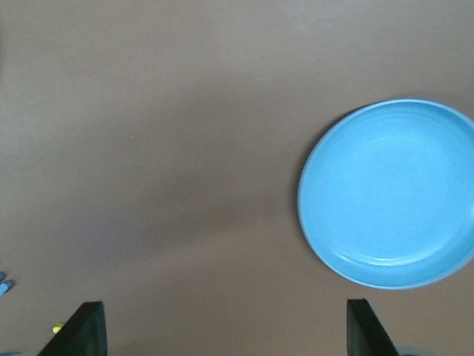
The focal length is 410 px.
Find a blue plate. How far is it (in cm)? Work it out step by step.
Position in the image: (401, 185)
Edges: (400, 100), (400, 288)
Size in the image = 288 - 100 = 188 px
Physical size: about 19.5 cm
Depth = focal length * physical size / size in the image = 410 * 19.5 / 188 = 42.5 cm
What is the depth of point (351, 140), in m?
0.404
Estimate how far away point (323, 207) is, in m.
0.420
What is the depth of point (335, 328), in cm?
46.3
